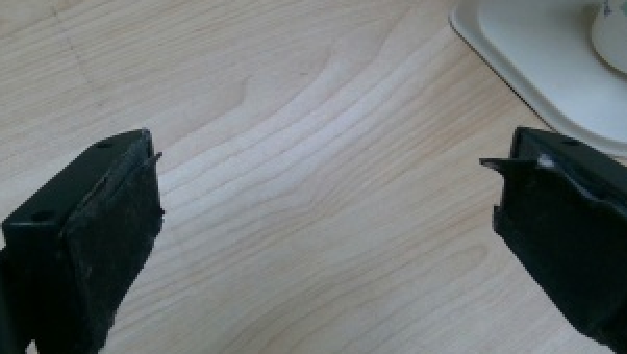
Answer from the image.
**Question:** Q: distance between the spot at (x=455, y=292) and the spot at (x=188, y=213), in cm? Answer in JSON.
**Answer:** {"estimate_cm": 11.9}

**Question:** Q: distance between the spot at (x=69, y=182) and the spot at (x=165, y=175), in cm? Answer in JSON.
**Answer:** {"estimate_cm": 12.5}

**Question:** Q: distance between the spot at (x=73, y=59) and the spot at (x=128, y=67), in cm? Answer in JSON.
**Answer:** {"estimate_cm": 2.8}

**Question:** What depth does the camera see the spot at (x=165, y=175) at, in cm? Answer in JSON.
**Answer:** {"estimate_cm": 20.3}

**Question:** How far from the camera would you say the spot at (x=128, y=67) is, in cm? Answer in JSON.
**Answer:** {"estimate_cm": 22.6}

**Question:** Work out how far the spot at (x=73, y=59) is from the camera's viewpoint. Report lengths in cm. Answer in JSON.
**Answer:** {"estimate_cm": 22.5}

